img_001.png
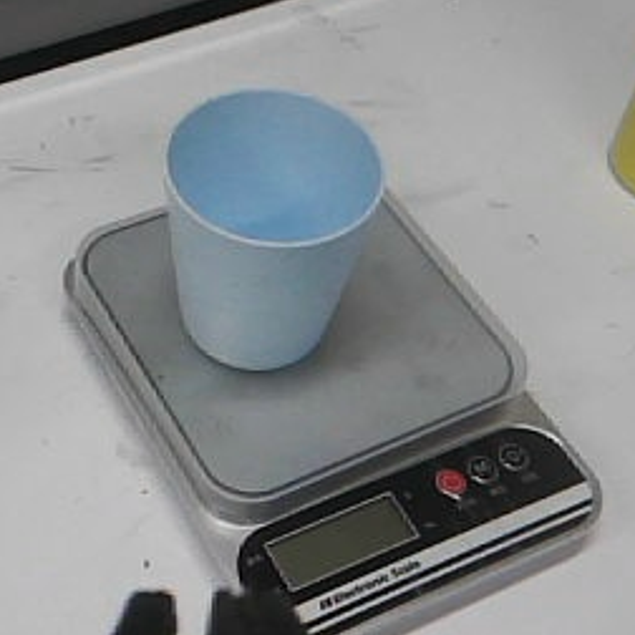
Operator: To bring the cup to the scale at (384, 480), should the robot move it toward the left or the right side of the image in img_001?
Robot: Right
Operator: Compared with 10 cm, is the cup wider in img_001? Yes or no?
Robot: No
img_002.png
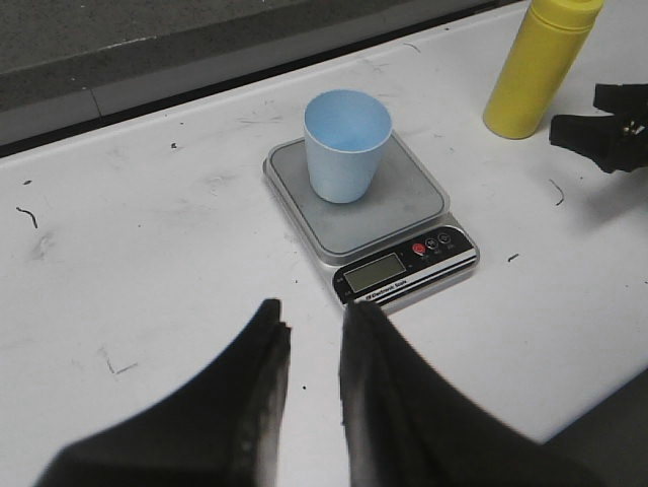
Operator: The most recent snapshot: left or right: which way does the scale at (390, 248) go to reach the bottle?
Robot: Right
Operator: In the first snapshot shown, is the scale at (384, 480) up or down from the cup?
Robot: Down
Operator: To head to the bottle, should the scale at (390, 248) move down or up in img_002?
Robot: Up
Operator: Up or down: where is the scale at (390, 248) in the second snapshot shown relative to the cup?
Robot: Down
